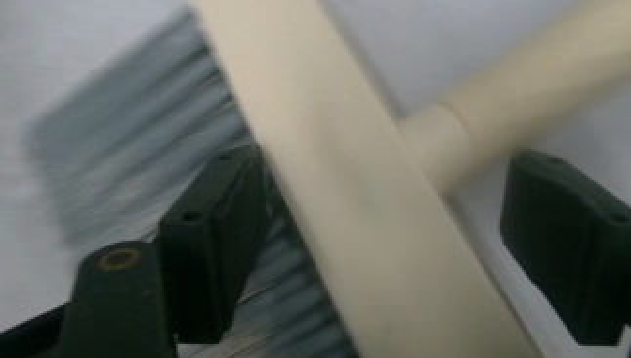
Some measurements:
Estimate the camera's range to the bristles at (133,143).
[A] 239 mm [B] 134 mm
[B] 134 mm
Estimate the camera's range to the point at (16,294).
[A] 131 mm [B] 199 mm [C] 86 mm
[A] 131 mm
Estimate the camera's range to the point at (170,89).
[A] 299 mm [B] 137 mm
[B] 137 mm
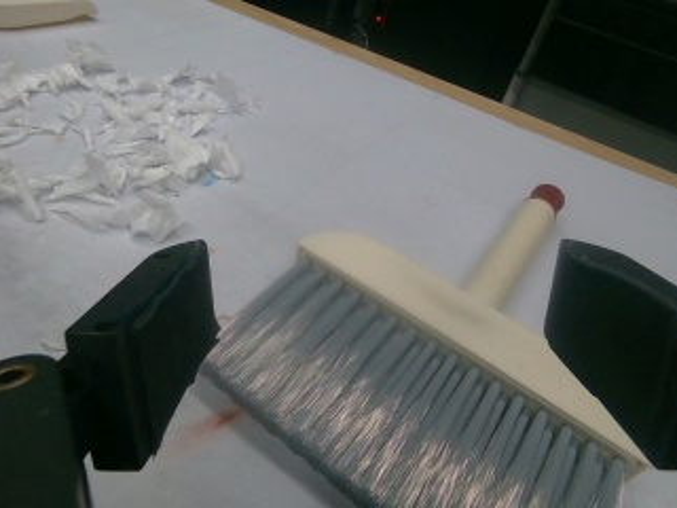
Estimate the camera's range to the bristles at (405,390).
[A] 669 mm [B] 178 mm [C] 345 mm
[B] 178 mm
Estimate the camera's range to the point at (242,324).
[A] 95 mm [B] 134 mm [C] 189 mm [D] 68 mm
[C] 189 mm
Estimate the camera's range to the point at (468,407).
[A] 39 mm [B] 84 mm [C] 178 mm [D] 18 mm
[C] 178 mm
